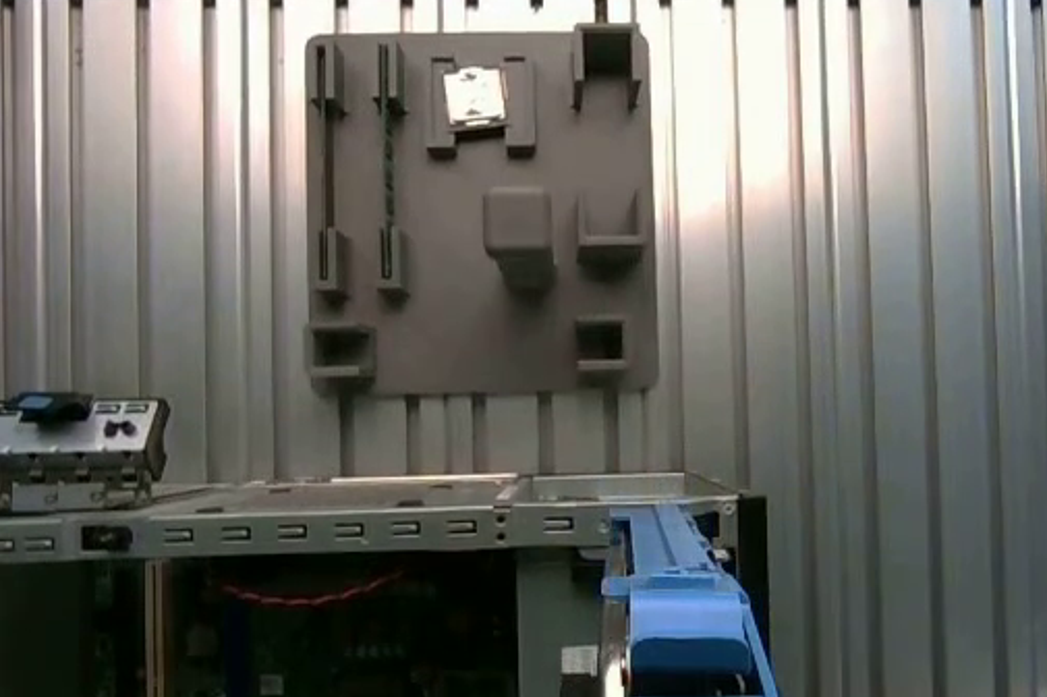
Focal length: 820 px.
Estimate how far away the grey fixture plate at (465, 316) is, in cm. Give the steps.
Actual span: about 21.5 cm
Edges: (475, 34), (483, 393)
Span in the image = sqrt((483 - 475)^2 + (393 - 34)^2) = 359 px
Distance from the camera = focal length * actual span / span in the image = 820 * 21.5 / 359 = 49.1 cm
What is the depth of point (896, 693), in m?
0.504
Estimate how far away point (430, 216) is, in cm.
49.0
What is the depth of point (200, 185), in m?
0.493
